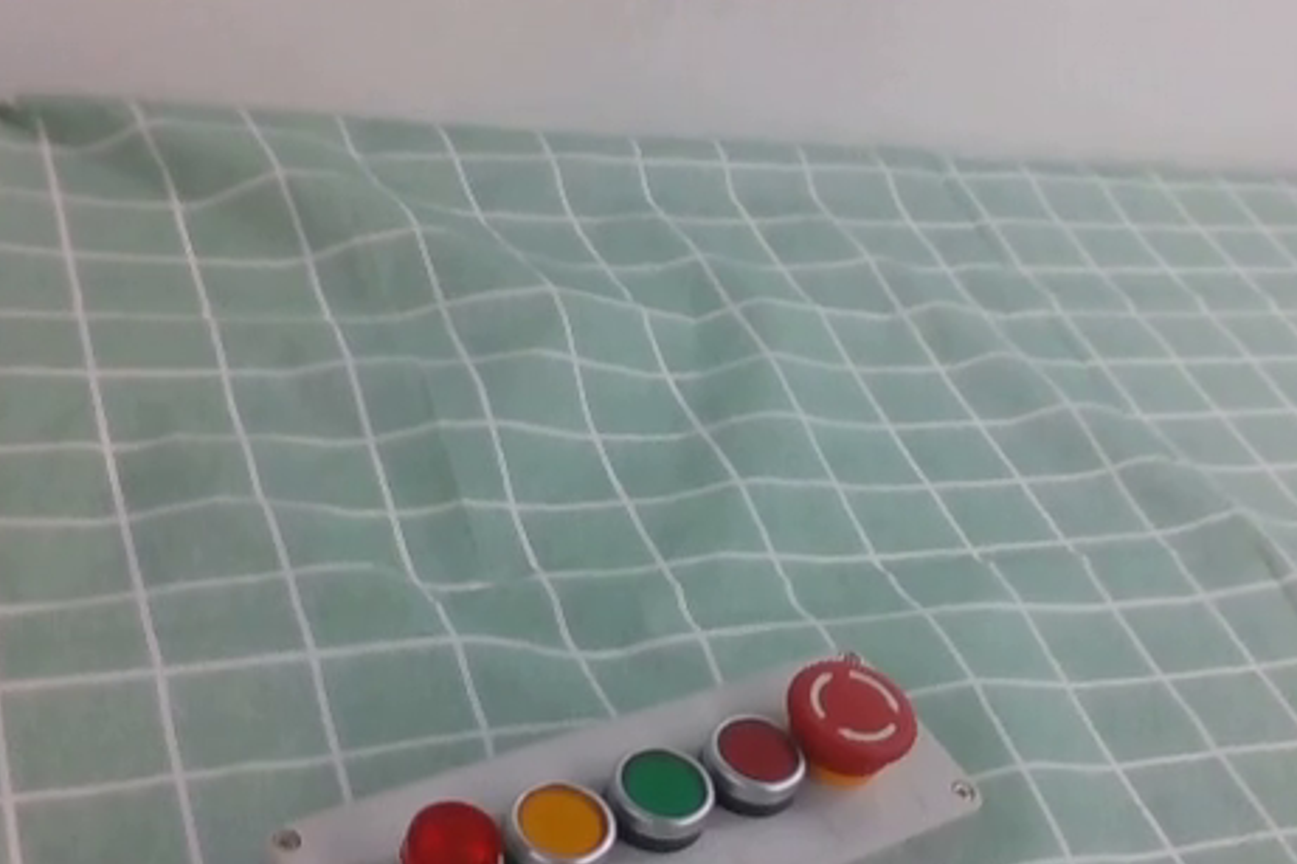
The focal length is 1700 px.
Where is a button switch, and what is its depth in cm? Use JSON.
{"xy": [659, 789], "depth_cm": 45.3}
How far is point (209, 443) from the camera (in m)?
0.62
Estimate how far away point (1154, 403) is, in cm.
79.4
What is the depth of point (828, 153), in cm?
89.1
